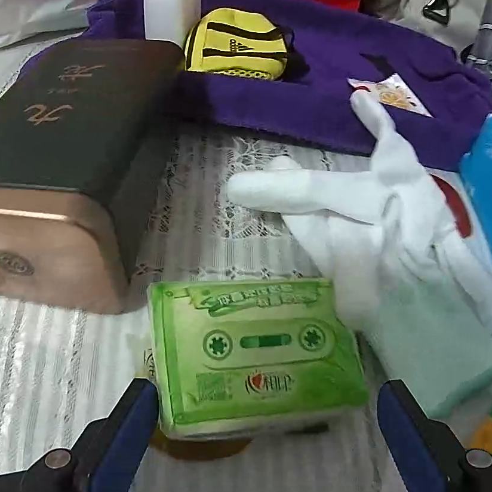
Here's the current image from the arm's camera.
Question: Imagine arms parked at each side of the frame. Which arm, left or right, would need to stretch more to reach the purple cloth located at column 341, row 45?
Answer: Left

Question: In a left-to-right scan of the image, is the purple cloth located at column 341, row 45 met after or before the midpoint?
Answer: After

